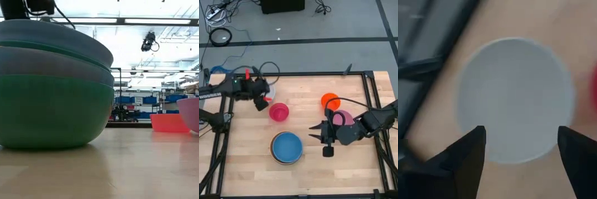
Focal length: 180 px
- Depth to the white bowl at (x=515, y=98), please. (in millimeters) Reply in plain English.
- The image puts the white bowl at (x=515, y=98) at a depth of 286 millimetres.
